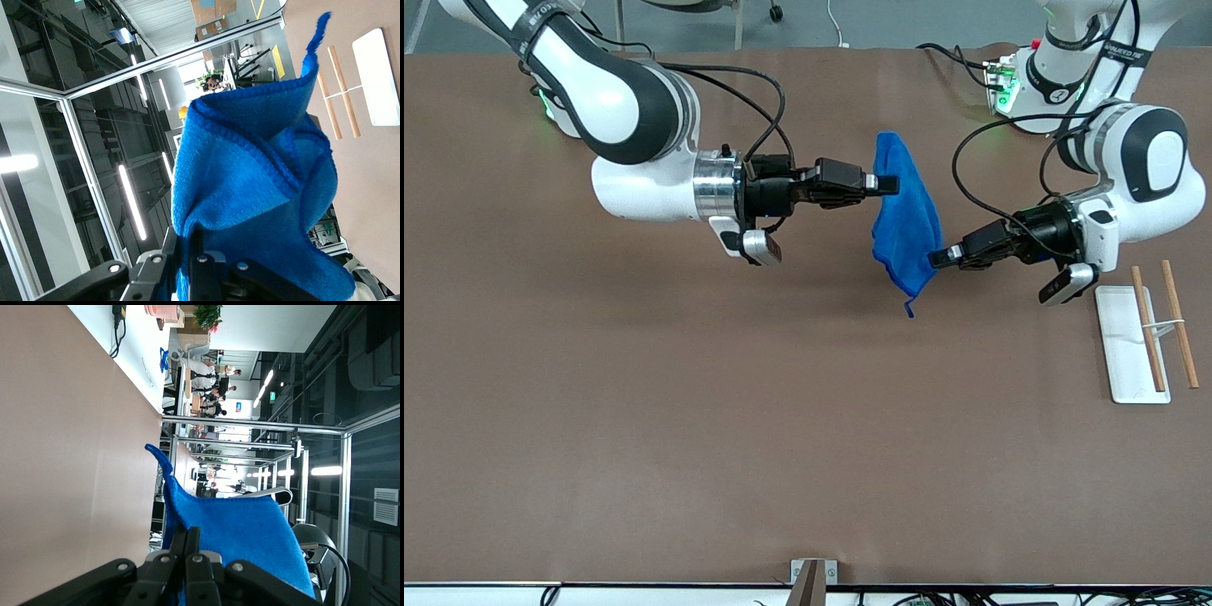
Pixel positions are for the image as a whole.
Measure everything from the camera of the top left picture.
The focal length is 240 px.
range to the point at (254, 284) (centimetres) = 10
the towel at (250, 182) depth (centimetres) = 13
depth at the point at (16, 86) (centimetres) = 107
the point at (386, 245) depth value (centimetres) = 83
the point at (215, 96) / the towel at (250, 182) distance (centimetres) = 5
the point at (240, 198) depth value (centimetres) = 13
the point at (354, 211) depth estimate (centimetres) = 99
